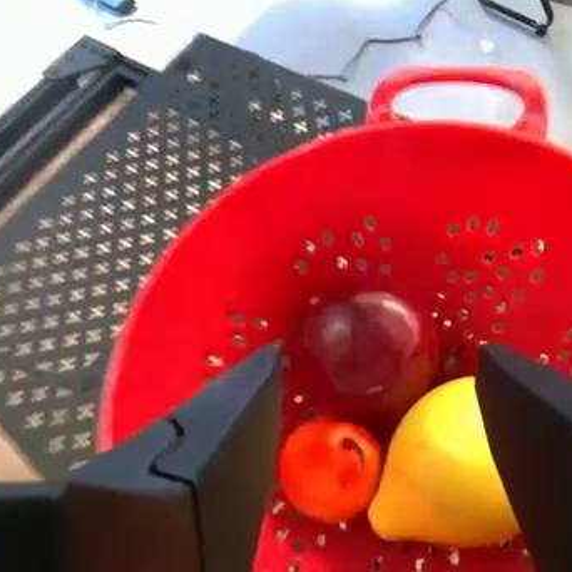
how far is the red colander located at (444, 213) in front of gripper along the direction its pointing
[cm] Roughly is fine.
about 8 cm
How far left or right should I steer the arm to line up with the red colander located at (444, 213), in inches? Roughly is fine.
right 1 in
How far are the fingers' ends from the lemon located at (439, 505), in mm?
about 56 mm
